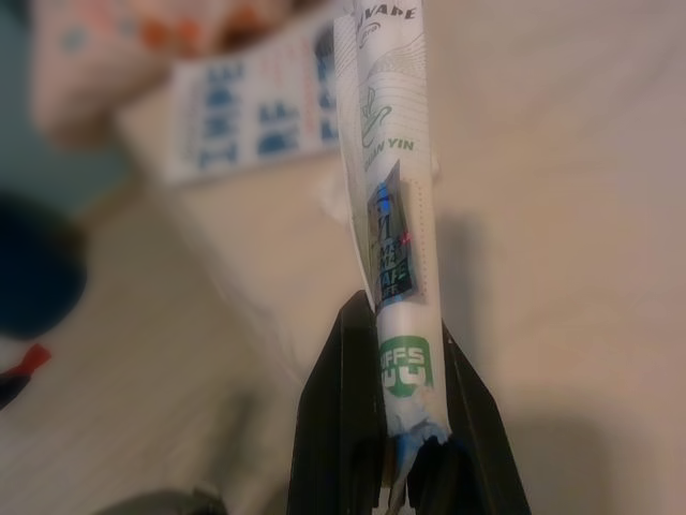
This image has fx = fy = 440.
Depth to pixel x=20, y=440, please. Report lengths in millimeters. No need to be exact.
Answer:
Approx. 881 mm
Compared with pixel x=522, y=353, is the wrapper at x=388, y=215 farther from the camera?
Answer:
No
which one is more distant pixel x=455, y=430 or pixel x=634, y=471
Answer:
Pixel x=634, y=471
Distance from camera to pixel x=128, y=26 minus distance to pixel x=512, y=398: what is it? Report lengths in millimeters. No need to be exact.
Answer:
Approx. 302 mm
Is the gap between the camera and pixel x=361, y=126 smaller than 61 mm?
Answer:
No
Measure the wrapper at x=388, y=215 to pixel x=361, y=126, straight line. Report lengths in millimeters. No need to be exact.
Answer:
Approx. 28 mm
